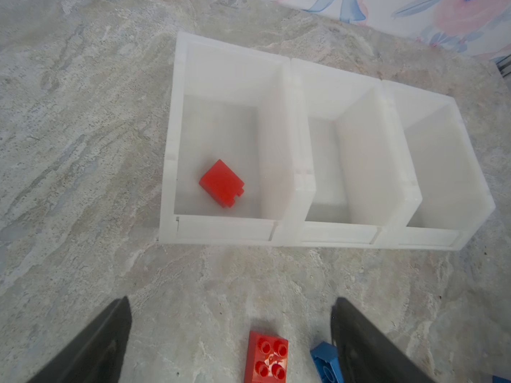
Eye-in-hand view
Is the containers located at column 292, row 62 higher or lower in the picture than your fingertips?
In the picture, the containers located at column 292, row 62 appears higher than the fingertips.

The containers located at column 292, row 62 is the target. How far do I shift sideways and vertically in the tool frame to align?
Move 7.0 centimeters right and 6.9 centimeters up.

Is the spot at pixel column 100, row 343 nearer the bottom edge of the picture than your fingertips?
Yes.

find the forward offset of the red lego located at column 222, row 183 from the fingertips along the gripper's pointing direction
16.6 centimeters more.

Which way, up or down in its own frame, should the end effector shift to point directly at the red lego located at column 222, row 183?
Move down.

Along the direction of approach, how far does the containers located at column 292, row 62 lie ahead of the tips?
About 22.2 centimeters.

